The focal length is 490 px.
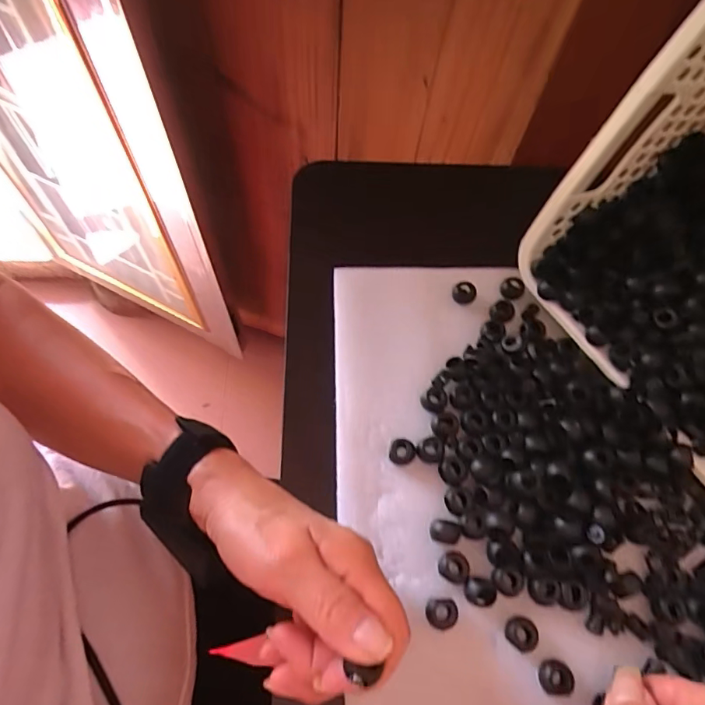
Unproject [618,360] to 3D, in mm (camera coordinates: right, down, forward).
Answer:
(181, 6, 334)

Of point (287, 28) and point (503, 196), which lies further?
point (287, 28)

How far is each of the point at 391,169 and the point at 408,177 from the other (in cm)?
1.9

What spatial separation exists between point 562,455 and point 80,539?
1.039 ft

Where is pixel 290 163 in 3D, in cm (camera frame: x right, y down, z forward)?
(-8.5, -25.9, 67.2)

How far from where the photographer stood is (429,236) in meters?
0.525

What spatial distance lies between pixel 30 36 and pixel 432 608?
684 millimetres

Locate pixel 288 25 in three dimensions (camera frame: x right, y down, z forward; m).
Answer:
(-0.078, -0.397, 0.595)

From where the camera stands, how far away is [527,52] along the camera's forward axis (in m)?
0.441

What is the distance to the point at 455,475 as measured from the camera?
0.305 metres

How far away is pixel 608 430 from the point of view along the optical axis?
317mm

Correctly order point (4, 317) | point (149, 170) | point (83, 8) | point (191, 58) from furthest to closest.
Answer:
point (149, 170)
point (191, 58)
point (83, 8)
point (4, 317)

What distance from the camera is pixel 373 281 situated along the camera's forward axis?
37.6 cm

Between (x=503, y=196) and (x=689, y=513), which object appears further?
(x=503, y=196)

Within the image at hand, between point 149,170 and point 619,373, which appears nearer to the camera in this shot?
point 619,373

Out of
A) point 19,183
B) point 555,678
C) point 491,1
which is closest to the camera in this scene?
point 555,678

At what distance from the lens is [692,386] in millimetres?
304

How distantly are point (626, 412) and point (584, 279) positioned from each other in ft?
0.315

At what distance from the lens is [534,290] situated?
0.354m

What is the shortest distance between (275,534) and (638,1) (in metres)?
0.725

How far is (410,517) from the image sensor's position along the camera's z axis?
11.91 inches

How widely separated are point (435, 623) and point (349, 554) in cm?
8.0

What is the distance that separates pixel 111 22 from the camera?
0.464 meters
